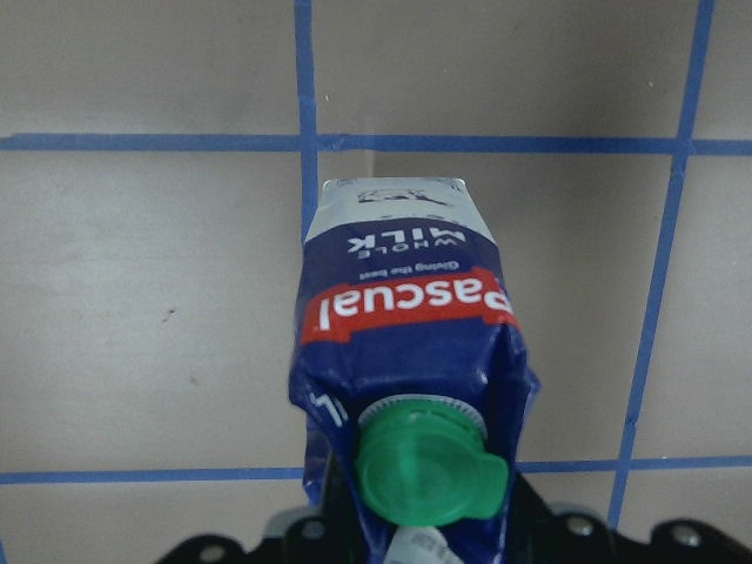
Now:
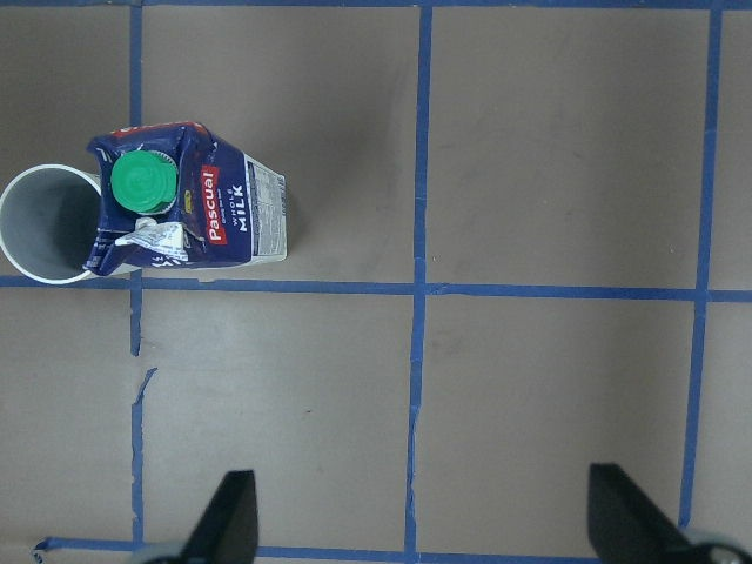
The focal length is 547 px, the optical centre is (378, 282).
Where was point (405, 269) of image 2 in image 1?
[287, 114]
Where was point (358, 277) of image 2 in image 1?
[221, 127]
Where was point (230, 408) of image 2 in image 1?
[65, 310]
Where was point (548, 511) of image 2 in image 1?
hidden
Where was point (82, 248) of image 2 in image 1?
out of view
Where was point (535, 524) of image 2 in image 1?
hidden
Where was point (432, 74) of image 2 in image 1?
out of view
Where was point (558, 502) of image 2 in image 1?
hidden
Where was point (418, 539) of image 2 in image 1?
hidden
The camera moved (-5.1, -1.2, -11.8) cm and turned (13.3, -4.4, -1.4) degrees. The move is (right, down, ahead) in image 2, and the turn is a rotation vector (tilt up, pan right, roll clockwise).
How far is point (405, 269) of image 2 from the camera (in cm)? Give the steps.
Same point in image 1: (287, 114)
Lens distortion: small
Corrected for the turn = (287, 114) rotated by (-13.3, 4.4, 1.4) degrees = (335, 245)
Shift in x = 335 − 405 = -70 px
Pixels from centre = 335 − 378 = -43 px
Depth = (focal length × move right − pixels from centre × move ahead) / shift = (547 × (-5.1) − (-43) × (-11.8)) / (-70) = (-2789.7 − 507.4) / (-70) = -3297.1 / (-70) = 47.1 cm
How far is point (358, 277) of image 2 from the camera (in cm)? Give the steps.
Same point in image 1: (221, 127)
Lens distortion: small
Corrected for the turn = (221, 127) rotated by (-13.3, 4.4, 1.4) degrees = (273, 256)
Shift in x = 273 − 358 = -85 px
Pixels from centre = 273 − 378 = -105 px
Depth = (focal length × move right − pixels from centre × move ahead) / shift = (547 × (-5.1) − (-105) × (-11.8)) / (-85) = (-2789.7 − 1239) / (-85) = -4028.7 / (-85) = 47.4 cm
